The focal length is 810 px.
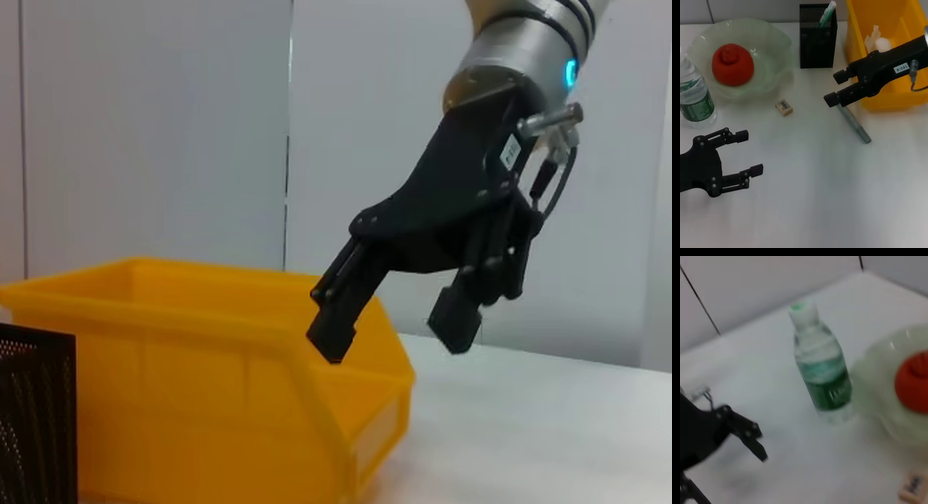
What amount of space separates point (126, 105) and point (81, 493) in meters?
0.323

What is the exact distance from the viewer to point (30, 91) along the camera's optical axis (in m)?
0.576

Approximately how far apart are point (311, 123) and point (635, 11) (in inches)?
13.84

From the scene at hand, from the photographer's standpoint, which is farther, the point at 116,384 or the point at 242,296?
the point at 242,296

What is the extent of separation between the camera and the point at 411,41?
87.1cm

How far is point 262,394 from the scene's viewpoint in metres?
0.424

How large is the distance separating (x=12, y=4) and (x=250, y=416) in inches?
13.04

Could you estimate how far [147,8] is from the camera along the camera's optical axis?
0.686 metres

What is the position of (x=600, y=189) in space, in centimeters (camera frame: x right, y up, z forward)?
(26.9, 6.4, 82.9)

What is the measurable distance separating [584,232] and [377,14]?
31.9cm

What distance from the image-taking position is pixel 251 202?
872 mm

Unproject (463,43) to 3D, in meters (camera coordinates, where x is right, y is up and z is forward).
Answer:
(0.133, 0.218, 0.854)

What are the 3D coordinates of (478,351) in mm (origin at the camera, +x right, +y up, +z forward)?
(146, -101, 827)

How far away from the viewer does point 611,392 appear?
2.344ft

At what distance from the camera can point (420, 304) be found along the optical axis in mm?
904

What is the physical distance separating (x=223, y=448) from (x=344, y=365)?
0.125 meters

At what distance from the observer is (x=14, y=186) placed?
0.570m

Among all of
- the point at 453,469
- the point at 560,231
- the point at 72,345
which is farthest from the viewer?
the point at 560,231

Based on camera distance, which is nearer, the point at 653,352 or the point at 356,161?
the point at 356,161

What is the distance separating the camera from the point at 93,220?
25.43 inches

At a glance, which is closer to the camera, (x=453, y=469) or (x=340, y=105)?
(x=453, y=469)

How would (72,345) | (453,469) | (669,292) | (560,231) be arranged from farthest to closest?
1. (669,292)
2. (560,231)
3. (453,469)
4. (72,345)

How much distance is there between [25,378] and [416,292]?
0.567 metres
